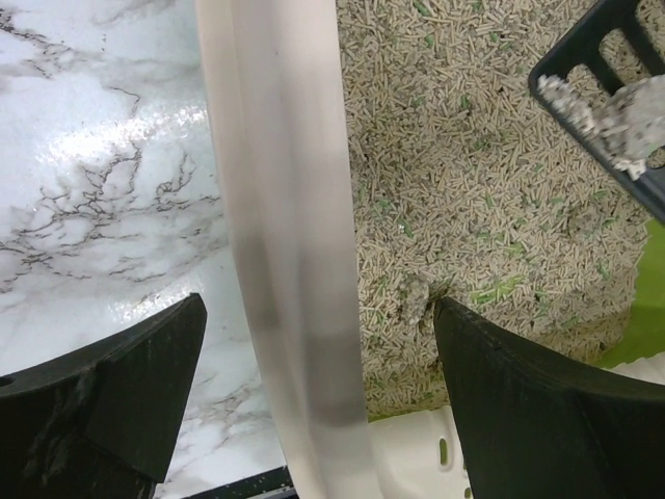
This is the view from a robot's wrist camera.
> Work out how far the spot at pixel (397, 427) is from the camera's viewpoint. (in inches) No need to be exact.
Approximately 8 inches
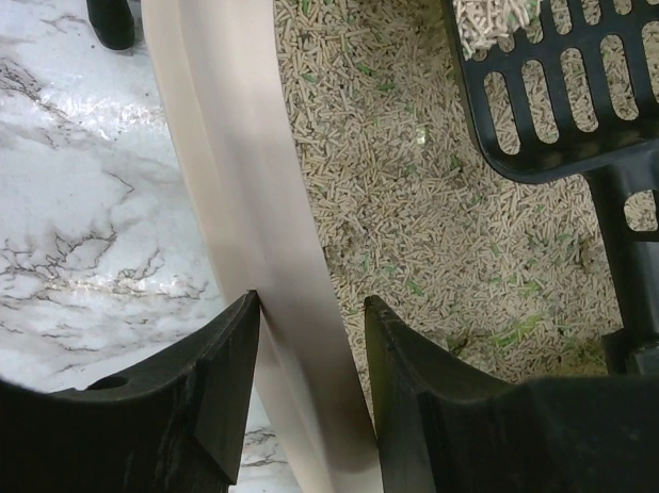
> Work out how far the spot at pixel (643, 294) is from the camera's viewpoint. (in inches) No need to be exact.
Approximately 6 inches
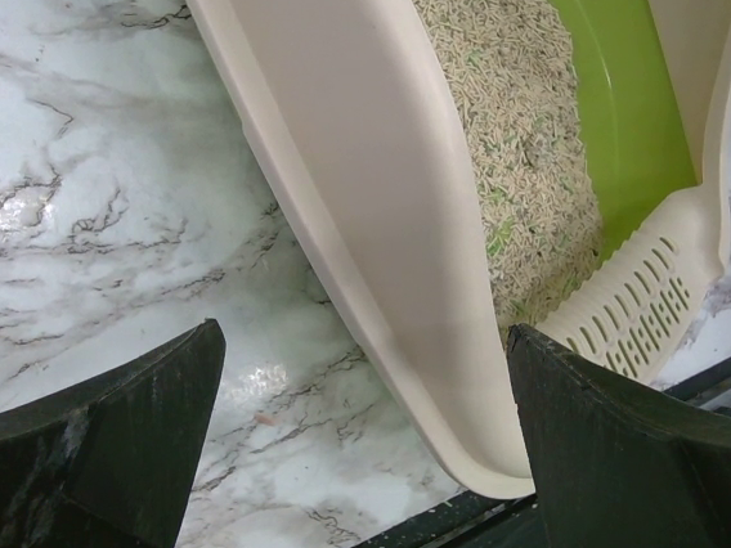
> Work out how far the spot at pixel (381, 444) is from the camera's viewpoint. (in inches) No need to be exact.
Approximately 12 inches
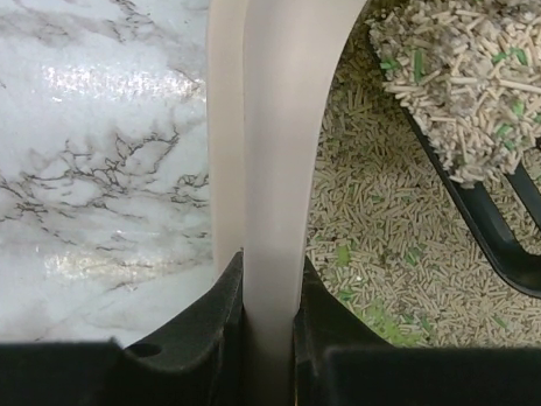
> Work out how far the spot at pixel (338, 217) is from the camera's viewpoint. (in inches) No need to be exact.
Approximately 9 inches
